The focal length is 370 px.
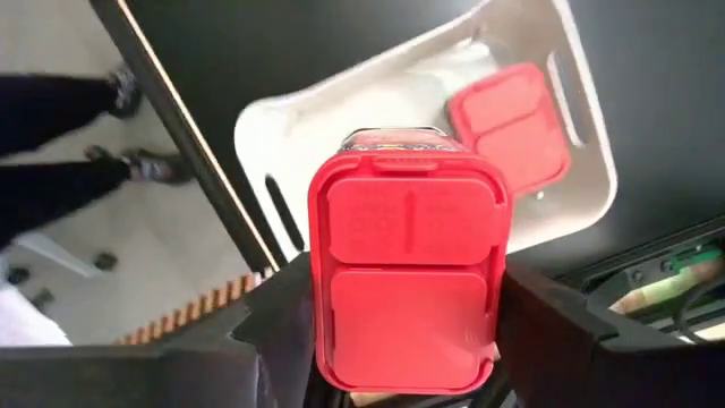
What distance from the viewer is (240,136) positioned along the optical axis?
0.23m

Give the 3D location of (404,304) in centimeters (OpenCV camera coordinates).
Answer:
(0.9, 2.4, 8.9)

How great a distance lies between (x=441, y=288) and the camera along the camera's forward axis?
0.09 meters

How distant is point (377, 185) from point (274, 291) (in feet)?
0.11

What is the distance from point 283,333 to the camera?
7.6cm

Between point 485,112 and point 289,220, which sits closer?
point 485,112

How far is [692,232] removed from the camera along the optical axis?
27.7cm

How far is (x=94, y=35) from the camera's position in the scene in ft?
3.21

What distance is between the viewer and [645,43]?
0.821ft

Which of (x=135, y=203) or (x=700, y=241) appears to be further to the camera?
(x=135, y=203)

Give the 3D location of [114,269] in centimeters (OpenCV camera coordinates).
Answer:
(-79.6, 19.6, 114.8)

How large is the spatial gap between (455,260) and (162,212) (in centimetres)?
117.9

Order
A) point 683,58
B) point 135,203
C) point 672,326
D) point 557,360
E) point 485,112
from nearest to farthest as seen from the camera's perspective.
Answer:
point 557,360, point 485,112, point 683,58, point 672,326, point 135,203

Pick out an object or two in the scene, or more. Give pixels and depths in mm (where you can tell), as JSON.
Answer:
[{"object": "red spice box", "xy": [409, 272], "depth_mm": 87}, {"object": "clear bin", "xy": [339, 108]}]

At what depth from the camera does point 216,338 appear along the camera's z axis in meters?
0.06

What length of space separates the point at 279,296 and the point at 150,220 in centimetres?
119.8

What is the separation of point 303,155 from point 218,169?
0.245 ft

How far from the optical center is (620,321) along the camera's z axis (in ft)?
0.22
